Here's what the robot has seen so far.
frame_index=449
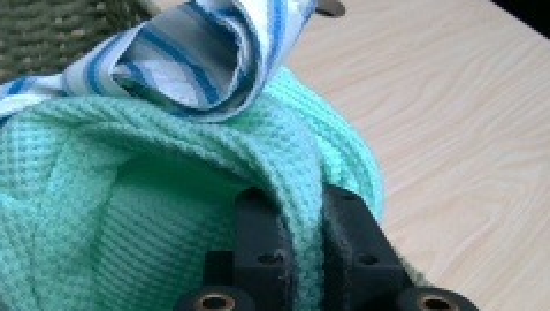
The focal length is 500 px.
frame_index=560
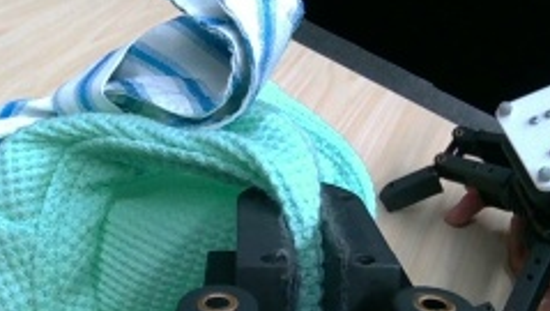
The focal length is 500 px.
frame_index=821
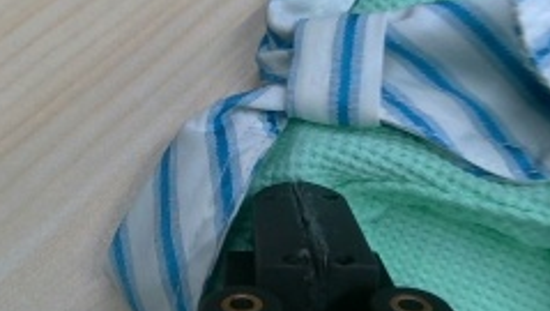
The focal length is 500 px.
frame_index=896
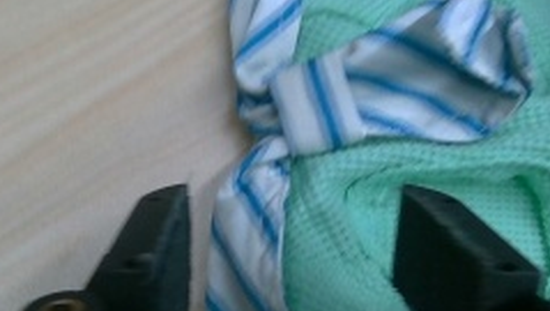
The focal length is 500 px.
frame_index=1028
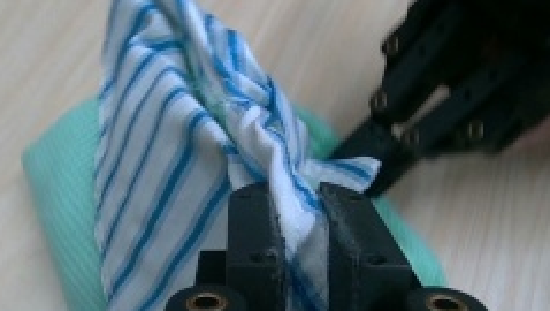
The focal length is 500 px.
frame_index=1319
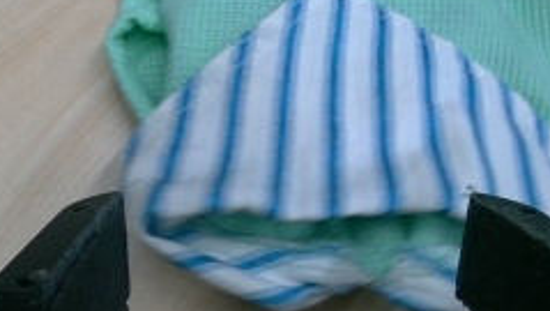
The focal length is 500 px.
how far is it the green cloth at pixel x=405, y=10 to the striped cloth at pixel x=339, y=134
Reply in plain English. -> approx 5.3 centimetres
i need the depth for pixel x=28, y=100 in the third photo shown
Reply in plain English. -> Its depth is about 12.6 centimetres.
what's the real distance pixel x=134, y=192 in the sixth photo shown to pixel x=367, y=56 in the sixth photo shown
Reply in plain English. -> Estimated: 7.7 centimetres.
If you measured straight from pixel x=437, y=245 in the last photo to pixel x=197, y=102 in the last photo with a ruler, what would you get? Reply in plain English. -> ~7.5 centimetres
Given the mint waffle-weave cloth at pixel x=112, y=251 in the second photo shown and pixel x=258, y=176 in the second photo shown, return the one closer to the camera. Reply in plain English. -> The closer one is pixel x=258, y=176 in the second photo shown.
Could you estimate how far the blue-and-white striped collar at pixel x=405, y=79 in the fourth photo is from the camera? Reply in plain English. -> I'd estimate 15.1 centimetres.
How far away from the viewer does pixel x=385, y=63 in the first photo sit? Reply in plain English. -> 52.1 centimetres, roughly.
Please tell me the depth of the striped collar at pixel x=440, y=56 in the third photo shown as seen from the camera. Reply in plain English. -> Approximately 11.2 centimetres.
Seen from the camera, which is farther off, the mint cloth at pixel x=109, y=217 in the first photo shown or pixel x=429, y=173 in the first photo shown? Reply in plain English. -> Farther: pixel x=429, y=173 in the first photo shown
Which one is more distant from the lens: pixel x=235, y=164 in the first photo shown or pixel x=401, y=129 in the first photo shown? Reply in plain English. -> Pixel x=401, y=129 in the first photo shown, I'd say.
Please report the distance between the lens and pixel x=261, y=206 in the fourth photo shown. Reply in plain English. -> Roughly 13.0 centimetres.
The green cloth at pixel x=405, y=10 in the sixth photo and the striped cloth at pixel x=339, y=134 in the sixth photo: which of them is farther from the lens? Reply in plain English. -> The green cloth is further.
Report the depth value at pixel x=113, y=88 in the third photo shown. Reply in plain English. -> The depth is 13.0 centimetres.
